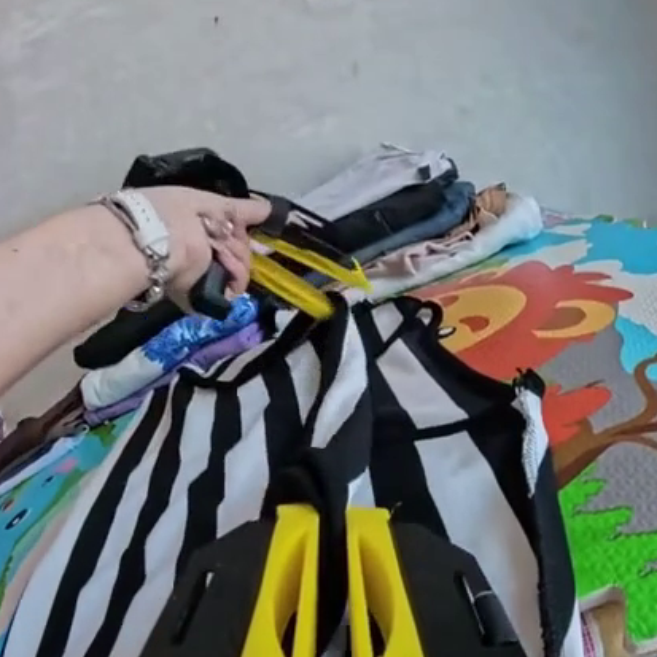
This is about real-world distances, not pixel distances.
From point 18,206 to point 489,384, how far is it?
5.235 feet

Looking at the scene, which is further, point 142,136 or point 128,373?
point 142,136

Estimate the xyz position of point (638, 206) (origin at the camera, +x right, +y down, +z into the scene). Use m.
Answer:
(1.069, -0.534, 1.436)

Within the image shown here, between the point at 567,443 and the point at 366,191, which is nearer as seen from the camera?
the point at 567,443

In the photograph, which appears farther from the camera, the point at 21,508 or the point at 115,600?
the point at 21,508

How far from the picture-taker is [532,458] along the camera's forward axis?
0.910 ft

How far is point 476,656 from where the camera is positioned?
0.195ft

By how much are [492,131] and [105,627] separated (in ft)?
5.16

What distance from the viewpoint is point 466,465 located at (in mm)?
329

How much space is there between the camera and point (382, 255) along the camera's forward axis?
0.98 m

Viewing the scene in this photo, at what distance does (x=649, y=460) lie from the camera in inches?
10.14

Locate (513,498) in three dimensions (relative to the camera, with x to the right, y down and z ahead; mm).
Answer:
(128, 107, 275)

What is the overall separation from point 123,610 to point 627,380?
0.49m

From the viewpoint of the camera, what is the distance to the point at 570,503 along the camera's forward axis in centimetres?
25.4

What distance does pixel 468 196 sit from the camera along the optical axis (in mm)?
947

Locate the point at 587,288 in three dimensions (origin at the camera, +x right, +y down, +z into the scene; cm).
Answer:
(34.6, -7.8, 57.6)

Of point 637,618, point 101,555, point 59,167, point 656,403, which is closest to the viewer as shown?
point 637,618

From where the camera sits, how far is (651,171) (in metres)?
1.40

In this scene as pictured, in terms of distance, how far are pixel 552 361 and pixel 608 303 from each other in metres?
0.16

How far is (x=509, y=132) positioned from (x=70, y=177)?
1.36m

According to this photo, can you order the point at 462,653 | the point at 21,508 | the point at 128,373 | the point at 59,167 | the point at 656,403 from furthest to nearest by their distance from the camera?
the point at 59,167 → the point at 128,373 → the point at 21,508 → the point at 656,403 → the point at 462,653

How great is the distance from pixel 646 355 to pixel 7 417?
192.8cm

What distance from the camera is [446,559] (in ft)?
0.28
